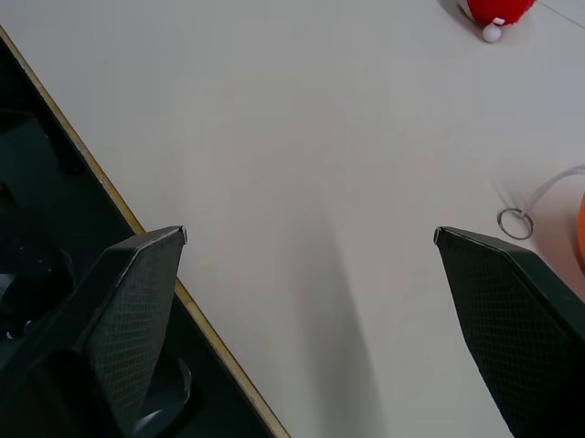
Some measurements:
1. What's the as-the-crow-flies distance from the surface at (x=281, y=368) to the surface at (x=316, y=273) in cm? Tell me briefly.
4.3 cm or so.
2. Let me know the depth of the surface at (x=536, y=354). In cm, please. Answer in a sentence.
The depth is 6.1 cm.
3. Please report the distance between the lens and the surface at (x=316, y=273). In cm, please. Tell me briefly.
15.9 cm from the camera.
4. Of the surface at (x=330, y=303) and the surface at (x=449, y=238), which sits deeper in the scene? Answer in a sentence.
The more distant is the surface at (x=330, y=303).
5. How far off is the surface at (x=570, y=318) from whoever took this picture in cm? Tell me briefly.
Roughly 5.7 cm from the viewpoint.
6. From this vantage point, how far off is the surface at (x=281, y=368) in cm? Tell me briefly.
Depth: 13.6 cm.
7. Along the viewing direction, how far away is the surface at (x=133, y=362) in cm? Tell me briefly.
Depth: 6.6 cm.
